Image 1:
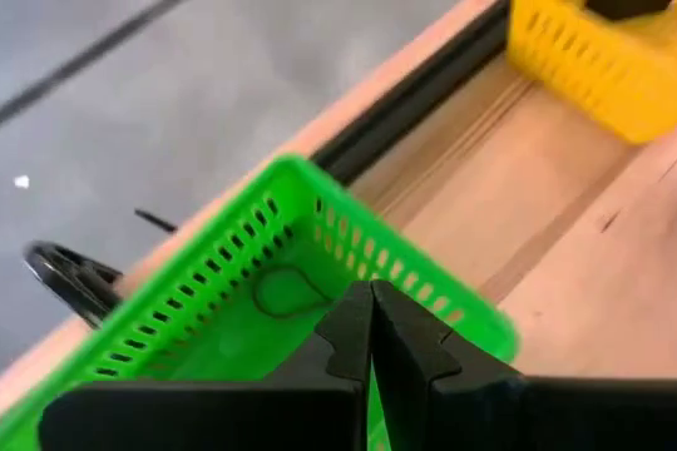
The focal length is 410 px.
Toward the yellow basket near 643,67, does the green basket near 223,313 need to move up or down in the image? up
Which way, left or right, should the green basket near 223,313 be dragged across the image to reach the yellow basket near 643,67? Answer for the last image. right
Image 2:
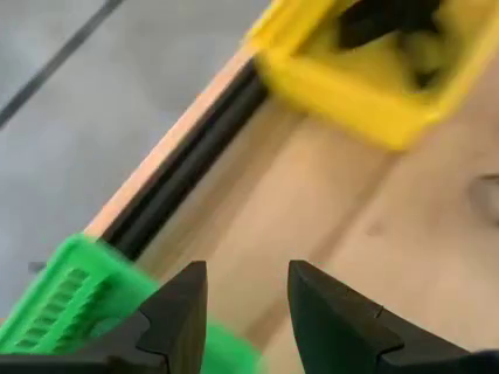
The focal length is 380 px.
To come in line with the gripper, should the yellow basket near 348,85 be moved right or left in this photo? left
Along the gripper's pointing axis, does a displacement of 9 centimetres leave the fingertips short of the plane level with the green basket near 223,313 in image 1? no
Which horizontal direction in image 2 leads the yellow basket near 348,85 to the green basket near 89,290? left
